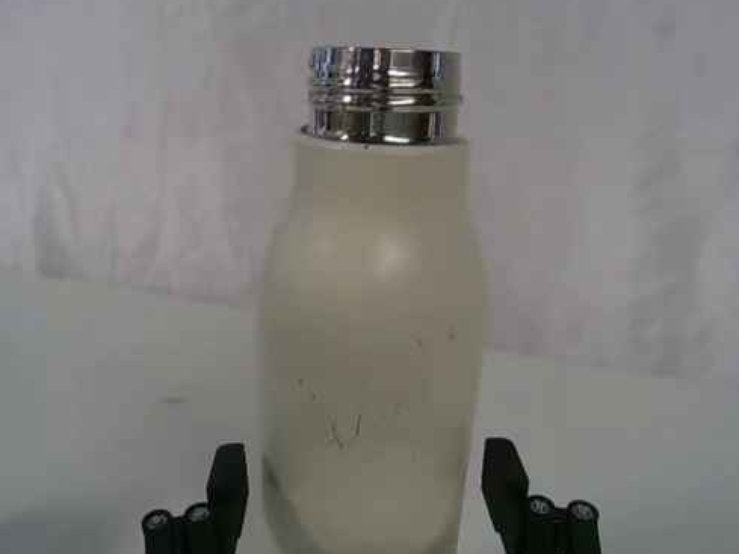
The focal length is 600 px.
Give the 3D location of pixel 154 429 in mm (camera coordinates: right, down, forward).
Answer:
(-136, 97, 372)

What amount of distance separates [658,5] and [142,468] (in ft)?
1.586

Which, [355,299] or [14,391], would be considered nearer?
[355,299]

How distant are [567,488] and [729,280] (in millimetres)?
268

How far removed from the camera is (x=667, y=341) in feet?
1.729

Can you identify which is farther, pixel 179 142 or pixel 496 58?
pixel 179 142

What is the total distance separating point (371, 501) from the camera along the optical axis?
161mm

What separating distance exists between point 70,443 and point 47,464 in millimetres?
21

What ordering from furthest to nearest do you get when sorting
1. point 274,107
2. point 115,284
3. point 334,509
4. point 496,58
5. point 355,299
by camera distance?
1. point 115,284
2. point 274,107
3. point 496,58
4. point 334,509
5. point 355,299

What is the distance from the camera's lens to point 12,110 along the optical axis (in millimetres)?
633

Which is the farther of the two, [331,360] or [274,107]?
[274,107]

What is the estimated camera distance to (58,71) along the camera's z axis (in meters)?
0.604

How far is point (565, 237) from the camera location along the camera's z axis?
52.2cm

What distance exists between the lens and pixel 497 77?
495 millimetres

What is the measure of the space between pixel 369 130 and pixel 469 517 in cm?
24.7

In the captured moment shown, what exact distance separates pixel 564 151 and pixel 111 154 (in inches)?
17.78

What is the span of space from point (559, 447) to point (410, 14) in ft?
1.178

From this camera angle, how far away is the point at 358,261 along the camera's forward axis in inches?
5.42

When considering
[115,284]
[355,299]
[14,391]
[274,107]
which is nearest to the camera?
[355,299]

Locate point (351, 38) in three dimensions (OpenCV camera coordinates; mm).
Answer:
(-16, -208, 514)

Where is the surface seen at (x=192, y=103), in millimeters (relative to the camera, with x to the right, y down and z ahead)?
(-174, -171, 573)

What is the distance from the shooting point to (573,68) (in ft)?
1.572

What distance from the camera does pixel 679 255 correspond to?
503 millimetres
